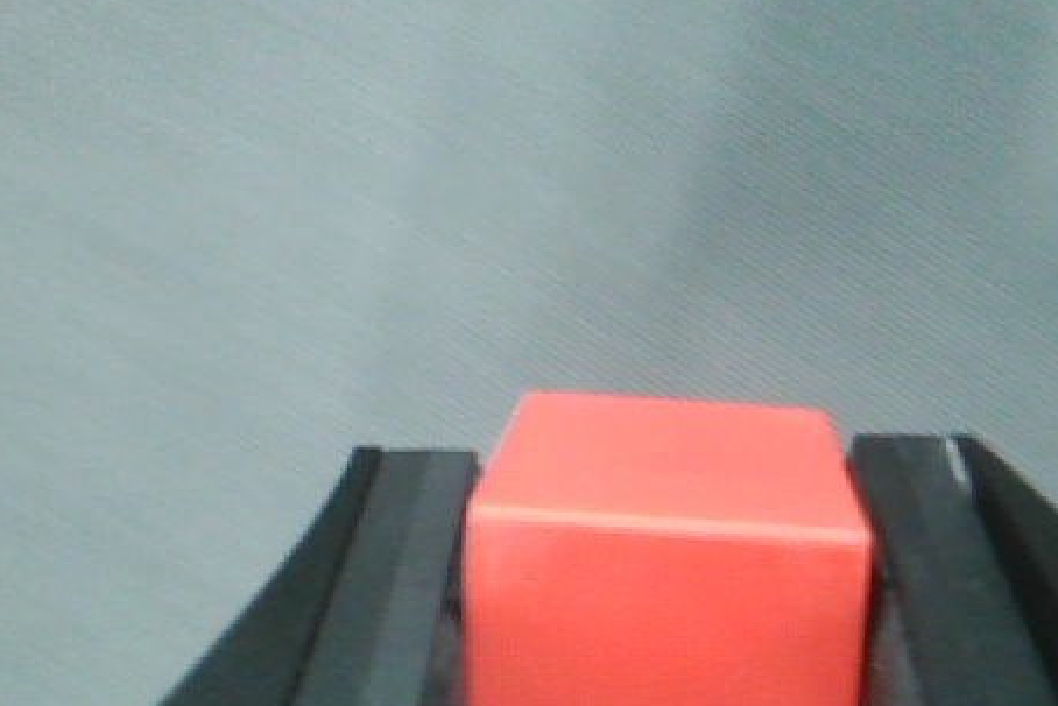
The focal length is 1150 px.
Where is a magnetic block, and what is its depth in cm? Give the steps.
Position in the image: (665, 586)
Edges: (464, 599), (868, 599)
Span in the image = 868 − 464 = 404 px
Real span ≈ 3.4 cm
Depth = focal length × real span / span in the image = 1150 × 3.4 / 404 = 9.7 cm
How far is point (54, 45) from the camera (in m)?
0.23
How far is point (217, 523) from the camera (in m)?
0.22
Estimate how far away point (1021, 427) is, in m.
0.23
